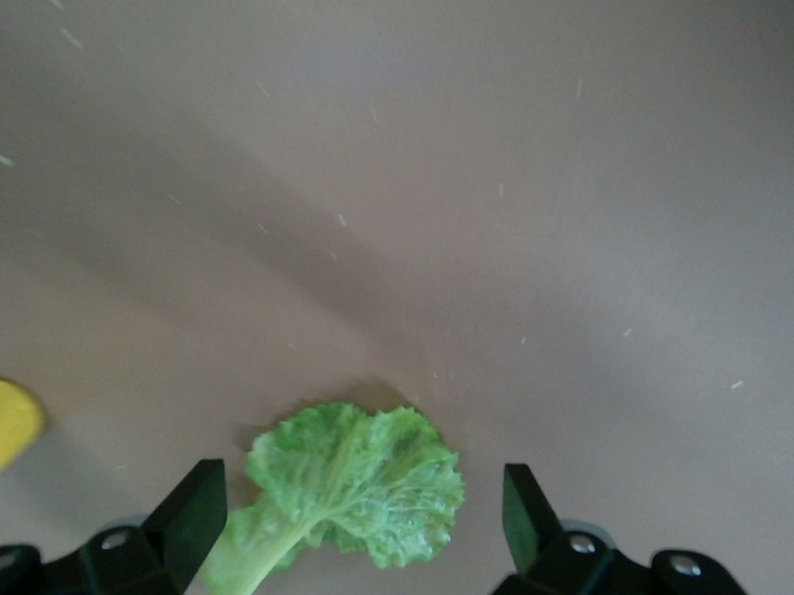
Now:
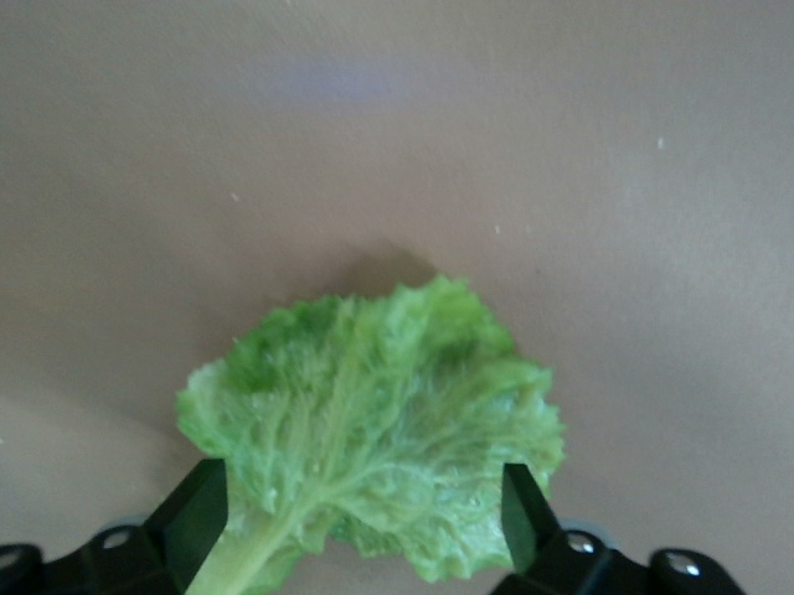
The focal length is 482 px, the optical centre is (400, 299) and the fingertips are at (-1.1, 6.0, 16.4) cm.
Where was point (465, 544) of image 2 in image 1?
[403, 547]
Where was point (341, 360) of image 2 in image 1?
[343, 439]
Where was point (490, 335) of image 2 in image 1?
[427, 430]
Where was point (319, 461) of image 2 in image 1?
[324, 494]
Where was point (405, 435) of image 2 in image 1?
[374, 483]
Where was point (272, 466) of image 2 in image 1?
[298, 496]
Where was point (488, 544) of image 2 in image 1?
[416, 548]
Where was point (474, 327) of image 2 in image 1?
[418, 425]
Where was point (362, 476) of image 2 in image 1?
[349, 505]
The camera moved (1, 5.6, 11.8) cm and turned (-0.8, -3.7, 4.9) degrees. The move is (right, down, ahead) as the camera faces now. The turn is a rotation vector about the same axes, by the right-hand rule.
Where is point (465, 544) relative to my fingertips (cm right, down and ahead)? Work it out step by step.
In image 1: (403, 547)
Lens distortion: small
With the camera's turn undone = (403, 547) rotated by (0.8, 3.7, -4.9) degrees = (455, 537)
Shift in x = 455 - 465 = -10 px
Pixels from centre = 455 - 400 = 55 px
Depth = (focal length * move right - pixels from centre * move ahead) / shift = (482 * 1 - 55 * 11.8) / (-10) = (482 - 649) / (-10) = -167 / (-10) = 16.7 cm
Right of the camera = (x - centre x) * depth / focal length = (465 - 400) * 16.7 / 482 = 2.3 cm
Down from the camera = (y - centre y) * depth / focal length = (544 - 299) * 16.7 / 482 = 8.5 cm
Offset = (right, down, depth) - fingertips = (2.3, 8.5, 16.7) - (-1.1, 6.0, 16.4) = (3.4, 2.5, 0.3) cm
Would the fingertips close on that exact spot? no
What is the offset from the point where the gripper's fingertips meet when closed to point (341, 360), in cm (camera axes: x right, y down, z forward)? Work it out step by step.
In image 1: (343, 439)
Lens distortion: small
With the camera's turn undone = (343, 439) rotated by (0.8, 3.7, -4.9) degrees = (386, 434)
Shift in y = 434 - 360 = 74 px
Pixels from centre = 434 - 299 = 135 px
Depth = (focal length * move down - pixels from centre * move ahead) / shift = (482 * 5.6 - 135 * 11.8) / 74 = (2699.2 - 1593) / 74 = 1106.2 / 74 = 14.9 cm
Right of the camera = (x - centre x) * depth / focal length = (341 - 400) * 14.9 / 482 = -1.8 cm
Down from the camera = (y - centre y) * depth / focal length = (360 - 299) * 14.9 / 482 = 1.9 cm
Offset = (right, down, depth) - fingertips = (-1.8, 1.9, 14.9) - (-1.1, 6.0, 16.4) = (-0.7, -4.1, -1.5) cm
Would the fingertips close on that exact spot? no
